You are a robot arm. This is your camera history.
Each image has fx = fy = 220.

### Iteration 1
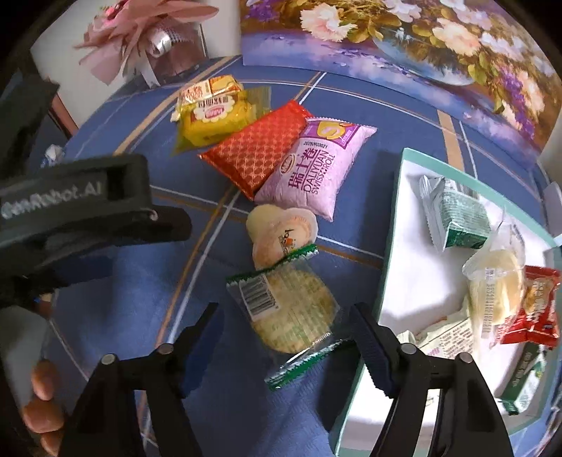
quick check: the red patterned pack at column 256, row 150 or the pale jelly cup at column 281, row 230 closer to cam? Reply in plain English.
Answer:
It looks like the pale jelly cup is nearer.
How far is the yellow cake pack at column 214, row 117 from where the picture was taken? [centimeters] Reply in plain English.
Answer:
It's roughly 17.3 cm from the lens.

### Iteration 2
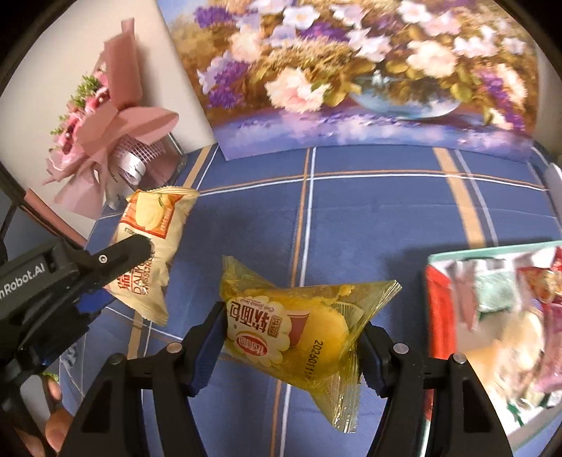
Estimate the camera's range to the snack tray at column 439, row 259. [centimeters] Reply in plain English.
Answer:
Maybe 15.5 cm.
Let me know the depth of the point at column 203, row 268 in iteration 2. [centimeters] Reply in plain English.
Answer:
The point at column 203, row 268 in iteration 2 sits about 25.4 cm away.
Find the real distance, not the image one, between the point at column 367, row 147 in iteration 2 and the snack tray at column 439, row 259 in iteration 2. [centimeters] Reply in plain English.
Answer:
Best guess: 19.9 cm.
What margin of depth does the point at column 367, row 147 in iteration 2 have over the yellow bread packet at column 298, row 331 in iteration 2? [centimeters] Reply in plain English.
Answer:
by 19.2 cm
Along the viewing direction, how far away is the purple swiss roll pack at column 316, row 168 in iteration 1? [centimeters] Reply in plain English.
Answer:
It's 13.9 cm away.
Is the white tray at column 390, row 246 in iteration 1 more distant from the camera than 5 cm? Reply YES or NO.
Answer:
YES
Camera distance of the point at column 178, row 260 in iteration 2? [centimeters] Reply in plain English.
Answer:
The point at column 178, row 260 in iteration 2 sits about 27.4 cm away.
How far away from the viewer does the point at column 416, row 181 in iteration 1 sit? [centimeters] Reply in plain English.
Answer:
The depth is 16.8 cm.
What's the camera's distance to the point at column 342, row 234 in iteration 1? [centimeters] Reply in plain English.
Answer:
15.7 cm from the camera.
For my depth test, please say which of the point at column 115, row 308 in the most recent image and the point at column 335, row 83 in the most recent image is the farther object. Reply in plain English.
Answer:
The point at column 115, row 308 in the most recent image.
